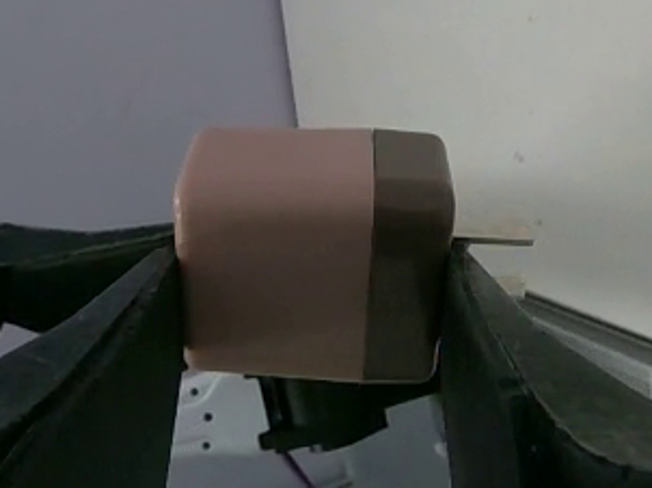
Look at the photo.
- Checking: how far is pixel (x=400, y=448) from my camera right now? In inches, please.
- approximately 30.5 in
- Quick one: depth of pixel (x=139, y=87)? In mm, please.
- approximately 806 mm
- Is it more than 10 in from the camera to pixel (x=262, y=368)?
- no
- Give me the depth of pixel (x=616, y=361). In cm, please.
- approximately 45.4 cm
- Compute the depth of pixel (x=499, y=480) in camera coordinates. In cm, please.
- approximately 8.4 cm
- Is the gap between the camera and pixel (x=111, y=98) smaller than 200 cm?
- yes
